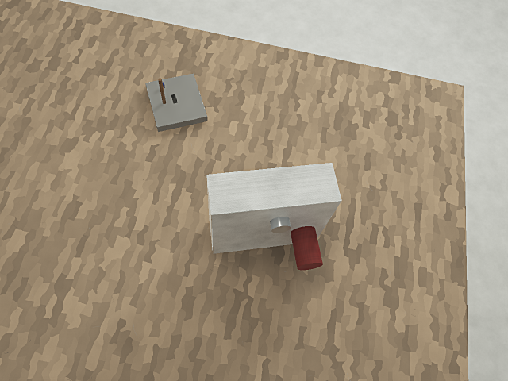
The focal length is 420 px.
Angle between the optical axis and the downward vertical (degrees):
26
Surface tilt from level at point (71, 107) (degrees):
0
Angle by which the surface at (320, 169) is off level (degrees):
0
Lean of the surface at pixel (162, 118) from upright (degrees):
90
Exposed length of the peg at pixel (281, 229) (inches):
0.5
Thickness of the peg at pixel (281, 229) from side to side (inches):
1.0
